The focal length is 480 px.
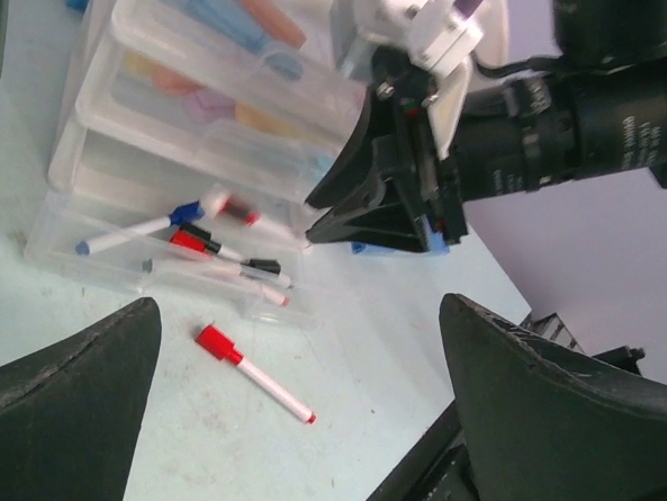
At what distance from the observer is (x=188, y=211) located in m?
0.367

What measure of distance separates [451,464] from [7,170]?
422 mm

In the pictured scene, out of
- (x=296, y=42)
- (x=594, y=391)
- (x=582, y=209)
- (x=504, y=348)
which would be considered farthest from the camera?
(x=582, y=209)

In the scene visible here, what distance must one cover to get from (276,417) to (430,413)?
17.4 cm

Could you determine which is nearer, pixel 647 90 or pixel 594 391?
pixel 594 391

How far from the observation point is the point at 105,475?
0.105 meters

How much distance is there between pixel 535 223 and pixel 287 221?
1.457 feet

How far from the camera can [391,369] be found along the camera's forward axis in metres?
0.455

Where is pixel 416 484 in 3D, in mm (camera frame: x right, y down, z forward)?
(68, 191, 399)

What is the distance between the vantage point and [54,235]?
0.305 meters

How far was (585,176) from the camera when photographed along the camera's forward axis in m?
0.241

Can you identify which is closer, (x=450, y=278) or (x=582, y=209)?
(x=450, y=278)

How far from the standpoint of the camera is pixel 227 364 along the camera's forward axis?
34.2 centimetres

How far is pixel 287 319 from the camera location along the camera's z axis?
0.394 m

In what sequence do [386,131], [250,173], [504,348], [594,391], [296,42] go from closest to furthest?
1. [594,391]
2. [504,348]
3. [386,131]
4. [296,42]
5. [250,173]

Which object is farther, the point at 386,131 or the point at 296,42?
the point at 296,42

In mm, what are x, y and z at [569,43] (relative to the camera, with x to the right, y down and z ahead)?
(102, -89, 213)

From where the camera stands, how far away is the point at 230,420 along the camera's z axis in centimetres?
31.9

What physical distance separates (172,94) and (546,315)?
2.136ft

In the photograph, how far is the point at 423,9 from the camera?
179mm

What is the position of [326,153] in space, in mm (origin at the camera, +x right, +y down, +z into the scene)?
(-5, -72, 362)

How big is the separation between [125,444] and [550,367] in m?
0.099

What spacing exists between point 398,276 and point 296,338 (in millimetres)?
184
